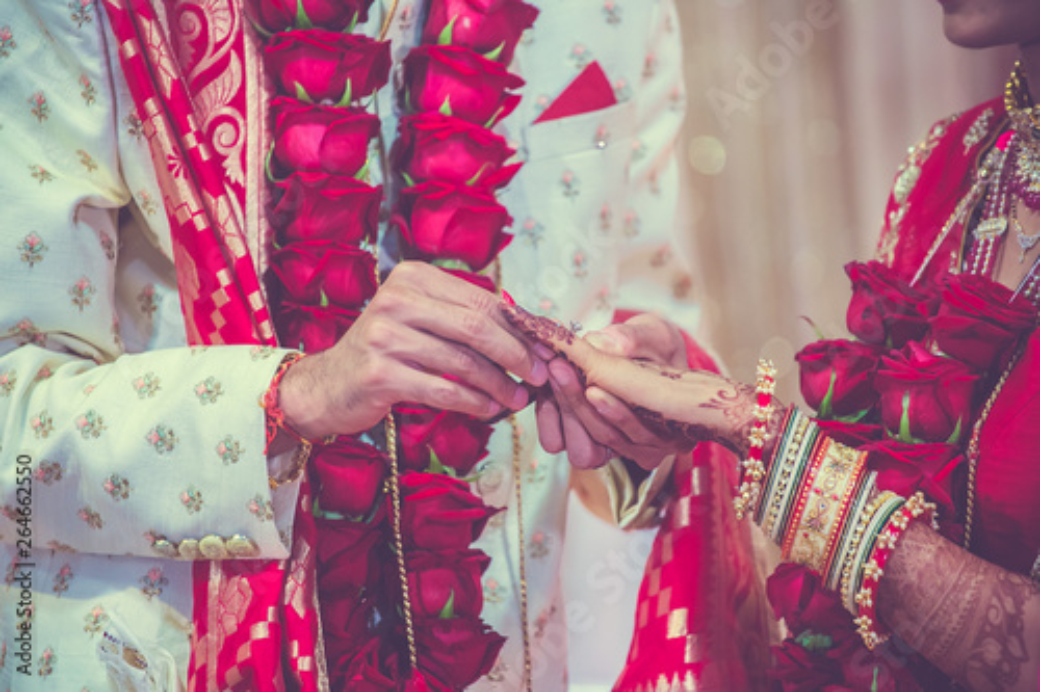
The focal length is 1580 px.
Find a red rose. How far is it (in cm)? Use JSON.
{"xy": [327, 63], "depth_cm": 97.9}
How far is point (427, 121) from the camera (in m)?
1.009
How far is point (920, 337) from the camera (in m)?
0.971
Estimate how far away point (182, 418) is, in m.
0.919
